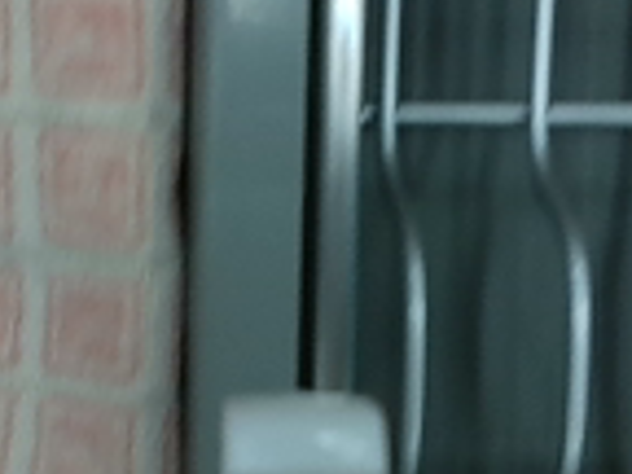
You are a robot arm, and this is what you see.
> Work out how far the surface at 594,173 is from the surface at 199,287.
126 mm
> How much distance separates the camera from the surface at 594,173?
304 mm
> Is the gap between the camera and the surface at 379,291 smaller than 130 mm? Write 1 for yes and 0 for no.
0
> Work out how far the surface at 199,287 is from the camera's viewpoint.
209 mm
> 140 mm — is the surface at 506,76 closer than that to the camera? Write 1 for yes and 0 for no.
0
